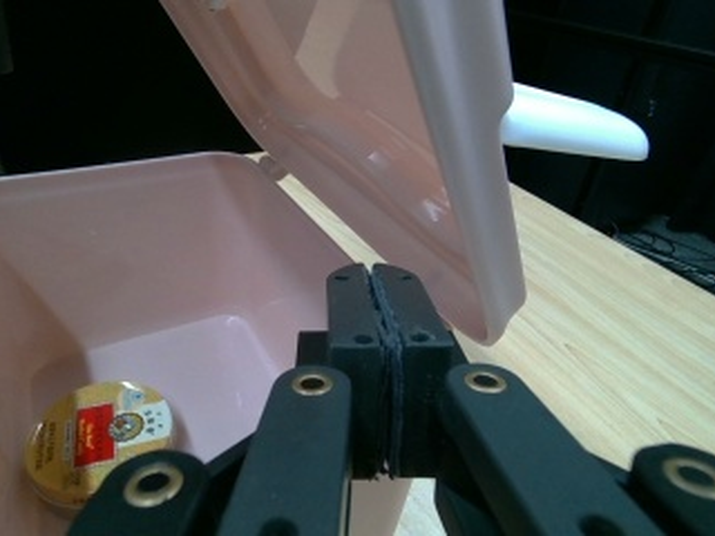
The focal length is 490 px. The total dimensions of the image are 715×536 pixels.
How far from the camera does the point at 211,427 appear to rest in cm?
27.6

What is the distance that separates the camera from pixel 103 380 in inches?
11.57

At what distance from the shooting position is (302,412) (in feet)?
0.205

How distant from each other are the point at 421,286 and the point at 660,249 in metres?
2.039

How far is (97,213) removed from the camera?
0.268 m

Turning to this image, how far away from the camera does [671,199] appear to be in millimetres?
1923

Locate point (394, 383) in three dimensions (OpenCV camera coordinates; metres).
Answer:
(0.006, 0.019, 0.079)

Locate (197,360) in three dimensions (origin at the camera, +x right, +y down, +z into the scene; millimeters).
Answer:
(-106, 62, 317)

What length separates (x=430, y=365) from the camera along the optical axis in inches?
3.09

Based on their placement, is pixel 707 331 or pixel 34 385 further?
pixel 707 331

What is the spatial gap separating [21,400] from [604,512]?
300 millimetres

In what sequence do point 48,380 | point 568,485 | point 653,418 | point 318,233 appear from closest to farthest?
point 568,485
point 318,233
point 48,380
point 653,418

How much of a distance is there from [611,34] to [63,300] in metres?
1.258

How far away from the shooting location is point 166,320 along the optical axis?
1.087ft

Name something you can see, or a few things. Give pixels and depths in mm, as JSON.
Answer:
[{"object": "tin", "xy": [97, 438], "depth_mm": 235}]

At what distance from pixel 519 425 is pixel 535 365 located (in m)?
0.314

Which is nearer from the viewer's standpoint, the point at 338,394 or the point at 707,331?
the point at 338,394

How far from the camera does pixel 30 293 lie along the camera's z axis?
270 mm
